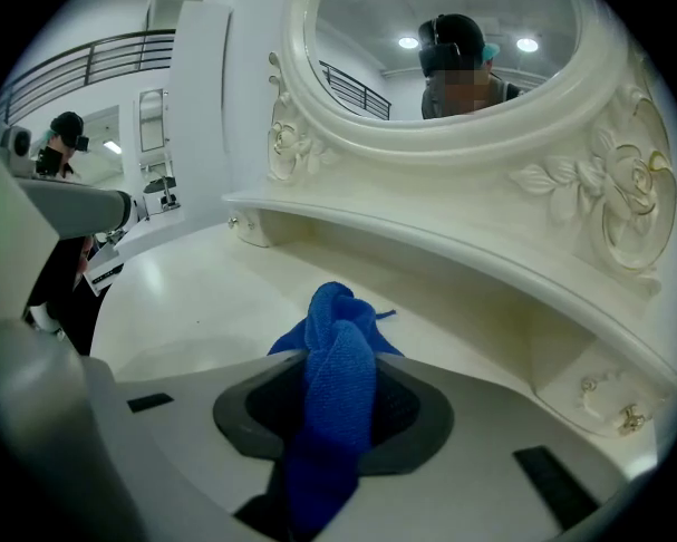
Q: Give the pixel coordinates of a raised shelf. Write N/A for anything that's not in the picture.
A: 454,258
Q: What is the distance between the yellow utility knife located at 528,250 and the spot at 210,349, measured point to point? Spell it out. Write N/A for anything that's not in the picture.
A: N/A
